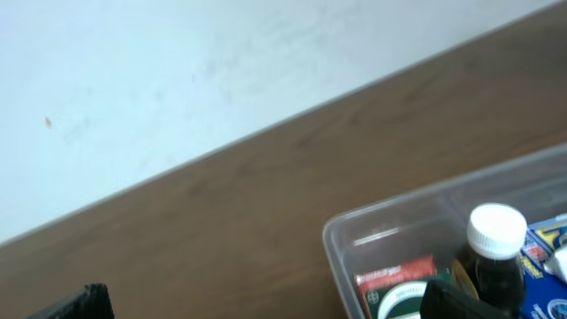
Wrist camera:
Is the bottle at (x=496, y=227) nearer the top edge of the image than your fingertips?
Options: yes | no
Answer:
yes
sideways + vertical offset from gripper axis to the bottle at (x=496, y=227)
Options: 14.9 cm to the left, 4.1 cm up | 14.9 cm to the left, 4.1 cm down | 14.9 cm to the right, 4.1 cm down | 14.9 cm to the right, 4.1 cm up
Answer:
14.9 cm to the right, 4.1 cm down
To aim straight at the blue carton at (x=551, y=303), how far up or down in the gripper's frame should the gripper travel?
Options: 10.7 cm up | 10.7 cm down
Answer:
10.7 cm down
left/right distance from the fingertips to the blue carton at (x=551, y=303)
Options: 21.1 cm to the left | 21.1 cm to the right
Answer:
21.1 cm to the right
